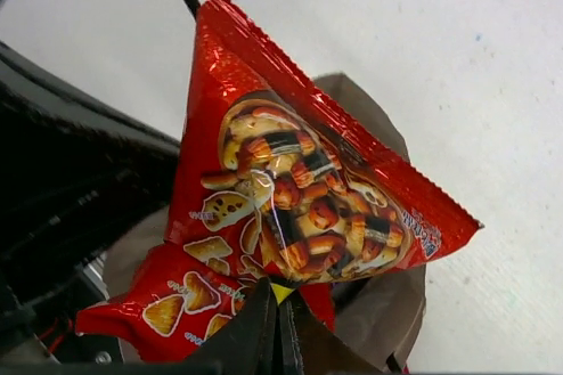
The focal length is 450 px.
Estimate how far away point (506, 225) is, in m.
0.370
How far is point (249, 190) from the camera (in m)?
0.124
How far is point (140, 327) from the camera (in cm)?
13.3
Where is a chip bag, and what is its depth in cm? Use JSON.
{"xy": [290, 196], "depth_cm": 12.1}
